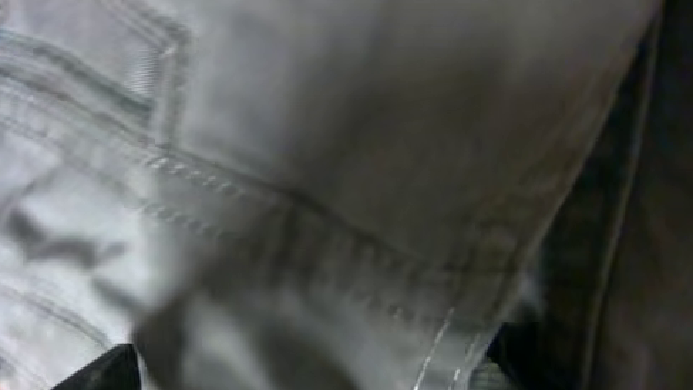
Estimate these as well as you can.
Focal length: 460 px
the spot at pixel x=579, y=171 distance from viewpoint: 7 centimetres
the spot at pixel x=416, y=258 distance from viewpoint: 7 centimetres
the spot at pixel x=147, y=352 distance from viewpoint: 9 centimetres
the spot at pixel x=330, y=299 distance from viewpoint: 7 centimetres
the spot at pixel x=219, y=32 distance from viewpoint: 7 centimetres
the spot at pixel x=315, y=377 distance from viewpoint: 8 centimetres
